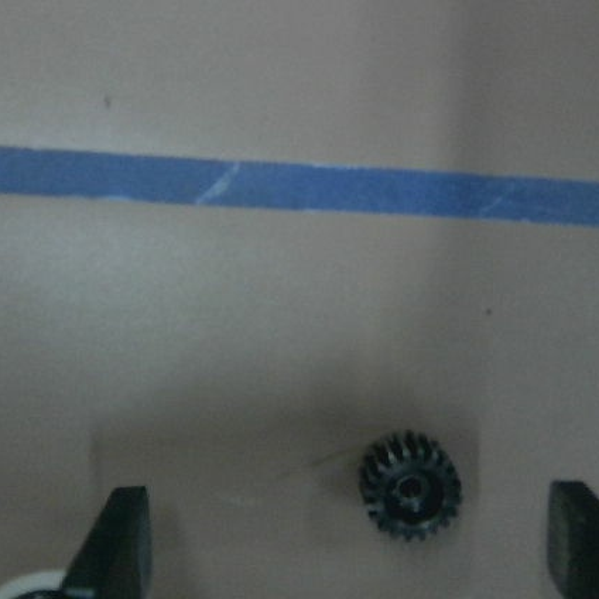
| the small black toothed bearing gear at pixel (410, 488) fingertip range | 0.8 inches |
